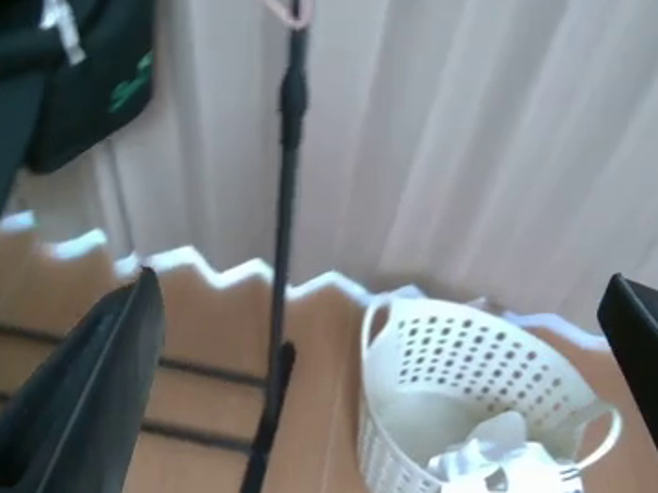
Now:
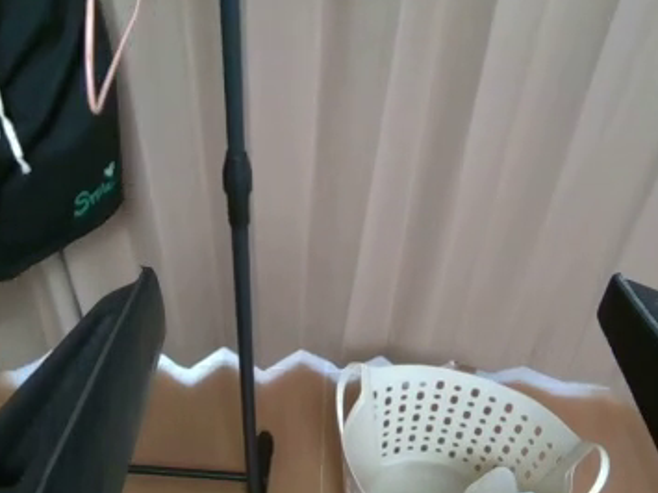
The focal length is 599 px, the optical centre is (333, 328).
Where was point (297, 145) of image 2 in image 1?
[358, 58]
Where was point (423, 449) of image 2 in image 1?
[440, 381]
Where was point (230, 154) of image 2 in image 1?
[290, 73]
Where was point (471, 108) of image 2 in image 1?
[548, 41]
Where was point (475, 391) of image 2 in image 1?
[501, 335]
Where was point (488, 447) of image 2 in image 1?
[504, 390]
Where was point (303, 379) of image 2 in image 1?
[331, 299]
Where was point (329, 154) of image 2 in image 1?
[389, 72]
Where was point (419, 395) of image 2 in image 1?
[445, 331]
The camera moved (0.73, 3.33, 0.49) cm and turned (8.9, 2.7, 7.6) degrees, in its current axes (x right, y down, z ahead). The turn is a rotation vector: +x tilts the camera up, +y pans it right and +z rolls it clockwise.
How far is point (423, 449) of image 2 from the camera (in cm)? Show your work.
In image 1: (440, 381)
Lens distortion: small
Corrected for the turn = (440, 381) rotated by (-8.9, -2.7, -7.6) degrees = (426, 463)
Disparity in y = 463 − 449 = 14 px
Pixels from centre = 463 − 328 = 135 px
Depth = (focal length × move down − pixels from centre × move ahead) ÷ disparity = (599 × 3.33 − 135 × 0.49) ÷ 14 = (1994.67 − 66.15) ÷ 14 = 1928.52 ÷ 14 = 137.8 cm
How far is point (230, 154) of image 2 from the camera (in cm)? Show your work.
In image 1: (290, 73)
Lens distortion: small
Corrected for the turn = (290, 73) rotated by (-8.9, -2.7, -7.6) degrees = (238, 185)
Disparity in y = 185 − 154 = 31 px
Pixels from centre = 185 − 328 = -143 px
Depth = (focal length × move down − pixels from centre × move ahead) ÷ disparity = (599 × 3.33 − (-143) × 0.49) ÷ 31 = (1994.67 − (-70.07)) ÷ 31 = 2064.74 ÷ 31 = 66.6 cm
